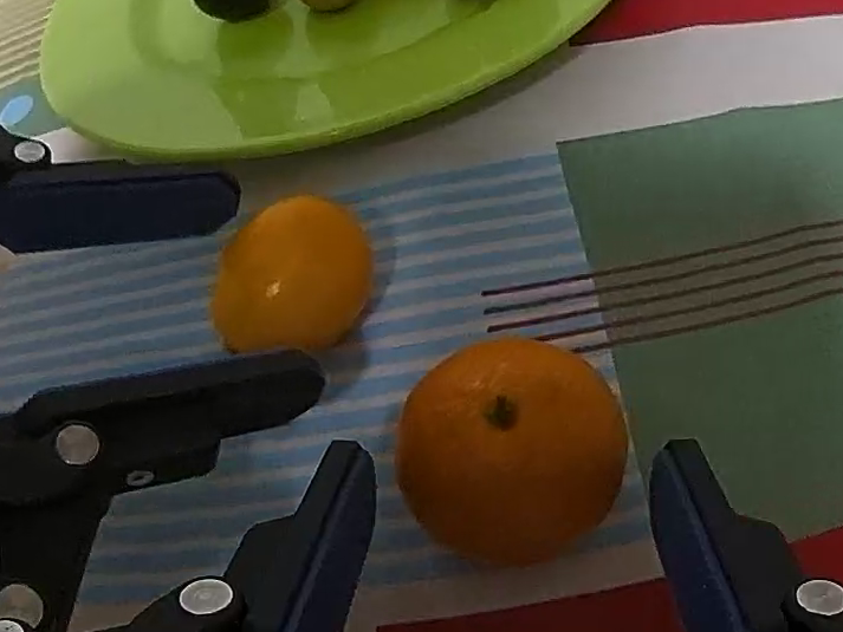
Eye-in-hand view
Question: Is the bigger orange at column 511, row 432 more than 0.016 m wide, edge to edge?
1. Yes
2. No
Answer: 1

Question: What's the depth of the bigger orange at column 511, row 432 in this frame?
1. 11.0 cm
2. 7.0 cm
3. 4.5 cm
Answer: 1

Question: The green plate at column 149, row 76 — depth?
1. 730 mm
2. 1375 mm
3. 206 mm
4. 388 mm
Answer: 3

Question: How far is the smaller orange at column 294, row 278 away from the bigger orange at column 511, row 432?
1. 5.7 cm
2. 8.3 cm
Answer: 1

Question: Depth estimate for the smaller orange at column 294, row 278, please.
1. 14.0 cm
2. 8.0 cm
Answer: 1

